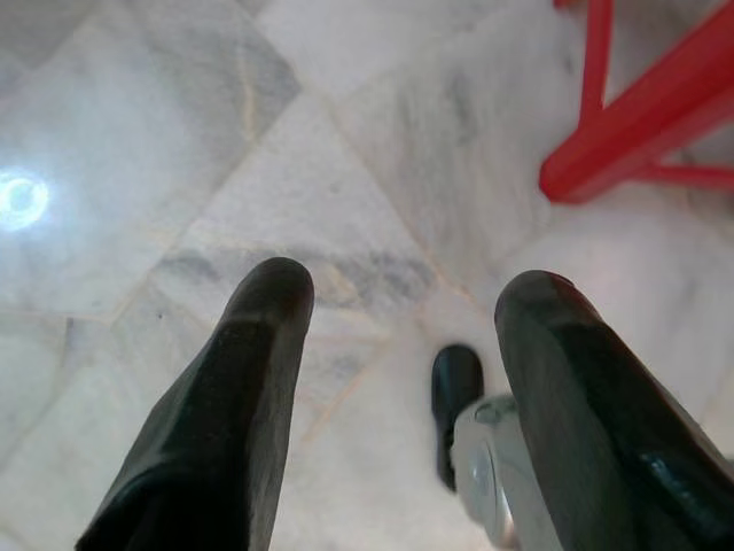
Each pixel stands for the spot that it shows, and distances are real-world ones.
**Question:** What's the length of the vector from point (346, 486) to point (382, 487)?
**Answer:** Somewhere around 49 millimeters.

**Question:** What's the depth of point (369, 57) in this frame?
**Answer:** 685 millimeters or so.

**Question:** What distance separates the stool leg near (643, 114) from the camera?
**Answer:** About 454 millimeters.

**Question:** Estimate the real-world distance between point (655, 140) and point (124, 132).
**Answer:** Estimated: 693 millimeters.

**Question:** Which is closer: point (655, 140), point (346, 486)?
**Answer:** The nearer one is point (655, 140).

